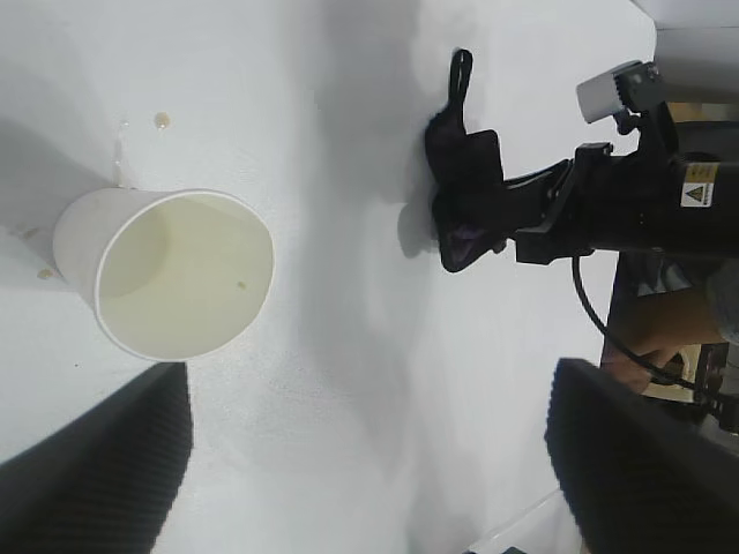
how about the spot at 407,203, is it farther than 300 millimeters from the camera Yep
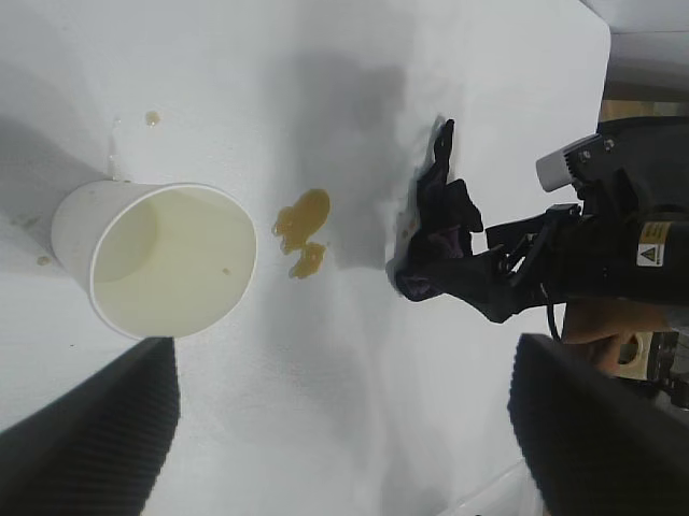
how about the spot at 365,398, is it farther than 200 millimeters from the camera Yep
